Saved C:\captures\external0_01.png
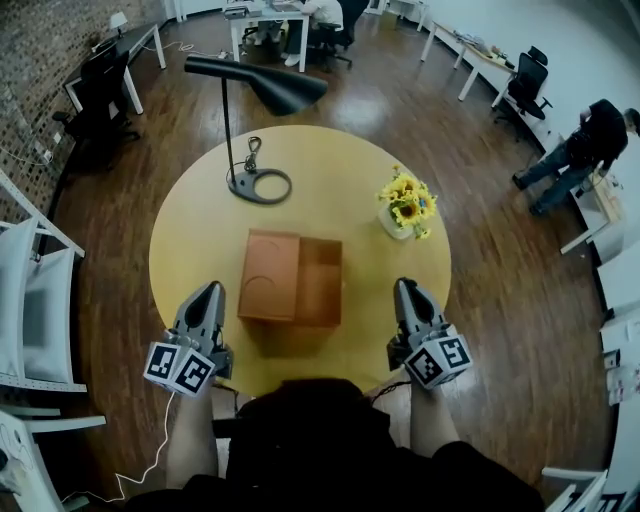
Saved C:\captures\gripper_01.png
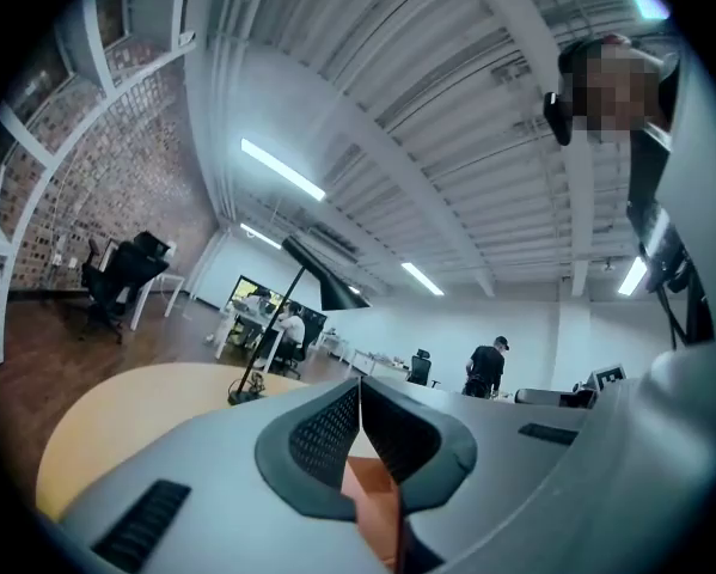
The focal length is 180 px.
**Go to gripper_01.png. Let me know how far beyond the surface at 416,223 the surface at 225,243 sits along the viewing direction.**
1.77m

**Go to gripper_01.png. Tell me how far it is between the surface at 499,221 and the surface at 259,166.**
3.72m

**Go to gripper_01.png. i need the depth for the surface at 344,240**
4.01m

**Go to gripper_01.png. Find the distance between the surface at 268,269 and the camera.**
4.97m

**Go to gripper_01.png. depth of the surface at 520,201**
1.52m

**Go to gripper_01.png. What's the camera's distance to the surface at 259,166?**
2.44m

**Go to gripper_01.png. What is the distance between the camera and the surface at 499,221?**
1.93m

